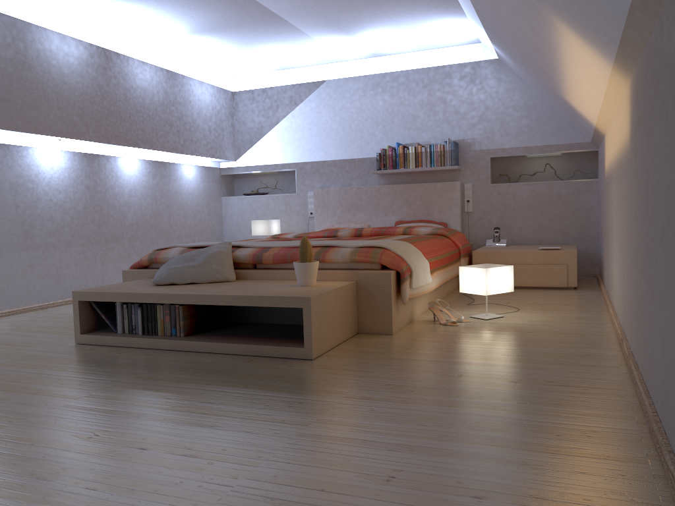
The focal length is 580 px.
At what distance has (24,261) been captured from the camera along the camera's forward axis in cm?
459

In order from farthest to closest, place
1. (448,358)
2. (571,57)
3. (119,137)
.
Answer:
1. (119,137)
2. (571,57)
3. (448,358)

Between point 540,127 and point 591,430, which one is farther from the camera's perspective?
point 540,127

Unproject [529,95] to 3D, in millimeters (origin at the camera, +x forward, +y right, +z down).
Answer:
(5789, 1903, -1557)

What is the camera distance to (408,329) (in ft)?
11.3

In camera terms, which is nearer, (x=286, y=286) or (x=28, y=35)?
(x=286, y=286)

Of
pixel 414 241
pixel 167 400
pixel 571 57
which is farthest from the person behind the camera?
pixel 414 241

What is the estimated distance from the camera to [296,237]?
5605 millimetres

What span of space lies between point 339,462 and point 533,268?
3774 millimetres

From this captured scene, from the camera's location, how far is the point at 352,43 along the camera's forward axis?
5.79 m

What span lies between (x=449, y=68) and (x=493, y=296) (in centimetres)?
265

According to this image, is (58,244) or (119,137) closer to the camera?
(58,244)

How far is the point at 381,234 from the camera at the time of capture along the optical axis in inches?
208

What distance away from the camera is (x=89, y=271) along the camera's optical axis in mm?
5217

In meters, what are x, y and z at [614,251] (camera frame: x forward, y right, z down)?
(3.62, 1.71, -0.01)

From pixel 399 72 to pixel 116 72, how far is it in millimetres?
2855

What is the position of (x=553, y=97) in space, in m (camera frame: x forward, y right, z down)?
(5.08, 1.88, -1.35)

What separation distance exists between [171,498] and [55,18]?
439 cm

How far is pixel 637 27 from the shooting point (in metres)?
1.93

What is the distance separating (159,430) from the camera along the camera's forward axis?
6.33ft

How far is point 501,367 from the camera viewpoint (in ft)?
8.37

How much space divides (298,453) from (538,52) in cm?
316

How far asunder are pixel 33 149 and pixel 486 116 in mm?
4185
